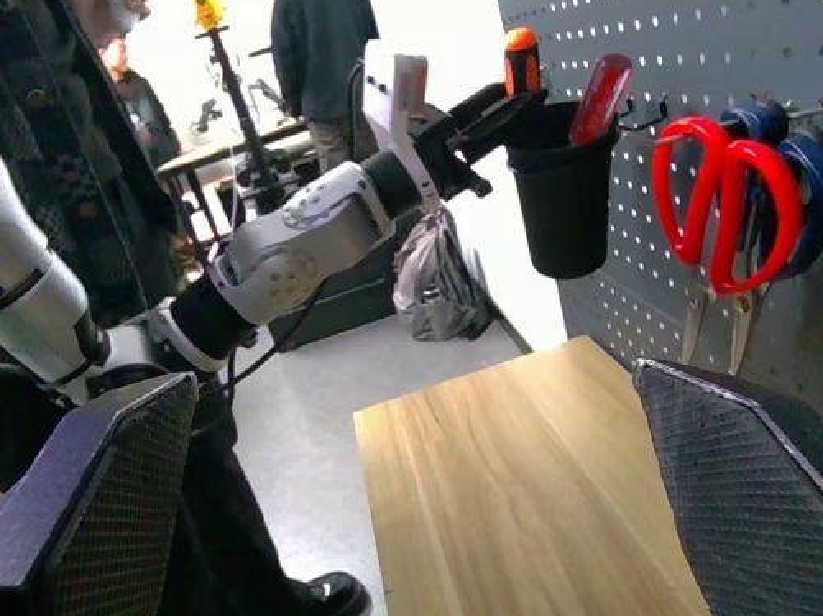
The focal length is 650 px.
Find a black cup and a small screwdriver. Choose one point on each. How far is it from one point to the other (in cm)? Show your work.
Black cup: at (549, 191), depth ≈ 42.9 cm
Small screwdriver: at (523, 43), depth ≈ 39.7 cm
Difference across the image ≈ 8.7 cm
Depth difference = 42.9 - 39.7 = 3.2 cm
Straight-line distance = sqrt(difference across the image^2 + depth difference^2) = sqrt(8.7^2 + 3.2^2) = 9.3 cm
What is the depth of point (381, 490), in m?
0.60
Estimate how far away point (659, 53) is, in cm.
41.2
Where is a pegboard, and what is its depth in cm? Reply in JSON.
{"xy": [717, 27], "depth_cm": 35.5}
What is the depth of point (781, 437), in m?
0.07
